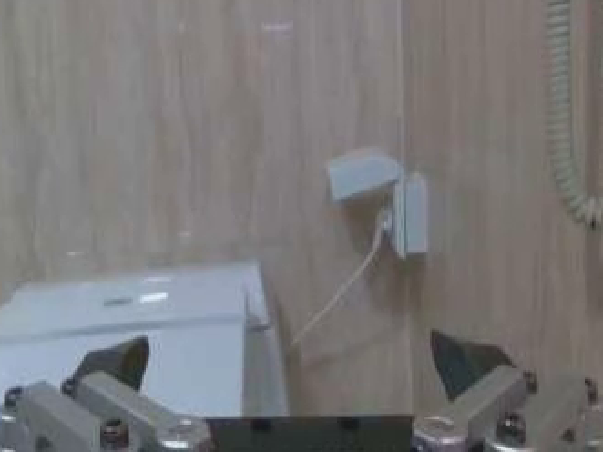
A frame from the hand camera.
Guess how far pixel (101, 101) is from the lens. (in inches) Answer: Close to 36.8 inches.
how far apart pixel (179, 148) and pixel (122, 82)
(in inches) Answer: I get 4.7 inches.
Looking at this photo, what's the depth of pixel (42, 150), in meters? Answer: 0.939 meters from the camera.
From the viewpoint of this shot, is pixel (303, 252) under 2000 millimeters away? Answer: Yes
